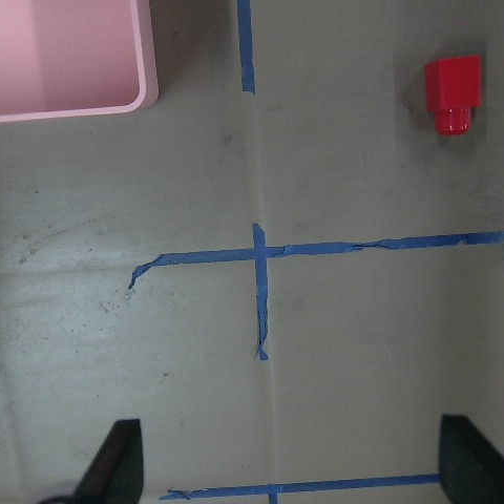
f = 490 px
the red block span = 5.8 cm
the red block - width = 4.1 cm
